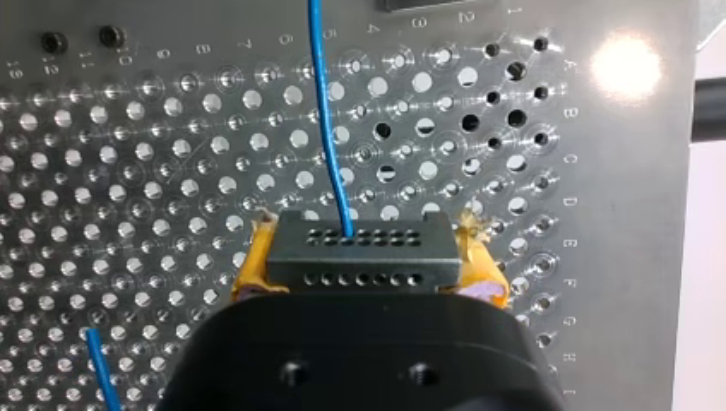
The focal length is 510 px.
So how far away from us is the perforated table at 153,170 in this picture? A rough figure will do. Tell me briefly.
Around 259 millimeters.
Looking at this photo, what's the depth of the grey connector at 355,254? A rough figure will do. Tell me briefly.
115 millimeters from the camera.
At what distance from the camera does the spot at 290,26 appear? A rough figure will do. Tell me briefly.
It's 230 millimeters away.
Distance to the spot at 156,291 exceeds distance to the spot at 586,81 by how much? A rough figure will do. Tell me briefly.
Around 61 millimeters, I think.
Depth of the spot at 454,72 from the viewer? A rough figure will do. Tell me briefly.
I'd estimate 225 millimeters.
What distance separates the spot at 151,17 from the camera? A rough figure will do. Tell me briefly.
About 238 millimeters from the camera.
